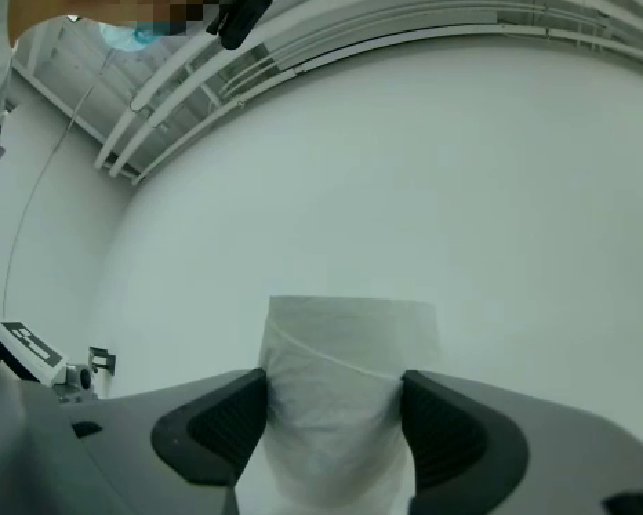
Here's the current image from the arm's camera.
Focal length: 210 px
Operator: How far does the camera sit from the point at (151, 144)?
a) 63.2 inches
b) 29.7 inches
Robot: a) 63.2 inches
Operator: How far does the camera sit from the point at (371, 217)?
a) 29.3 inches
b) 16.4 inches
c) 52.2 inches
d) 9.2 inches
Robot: b) 16.4 inches
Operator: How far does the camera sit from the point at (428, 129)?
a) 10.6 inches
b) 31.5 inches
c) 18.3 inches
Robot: c) 18.3 inches
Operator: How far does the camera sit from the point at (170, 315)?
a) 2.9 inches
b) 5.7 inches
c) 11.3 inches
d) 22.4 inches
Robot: d) 22.4 inches
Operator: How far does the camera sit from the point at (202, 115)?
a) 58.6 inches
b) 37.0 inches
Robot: a) 58.6 inches
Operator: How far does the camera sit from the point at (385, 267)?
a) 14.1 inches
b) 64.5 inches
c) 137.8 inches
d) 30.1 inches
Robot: a) 14.1 inches
